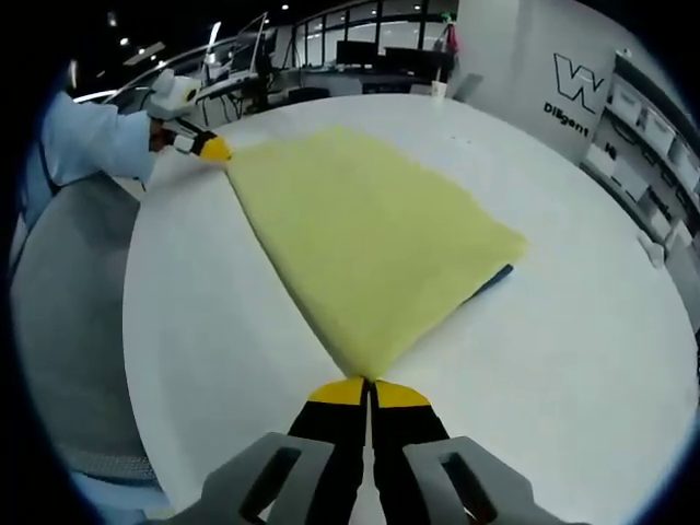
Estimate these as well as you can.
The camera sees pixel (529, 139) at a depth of 55.2 cm.
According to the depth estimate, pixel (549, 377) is 12.0 cm from the camera.
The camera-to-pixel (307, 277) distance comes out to 16.6 cm.
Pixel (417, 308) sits 14.7 cm from the camera.
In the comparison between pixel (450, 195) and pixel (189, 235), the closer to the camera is pixel (189, 235).
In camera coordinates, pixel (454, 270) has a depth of 16.8 cm.
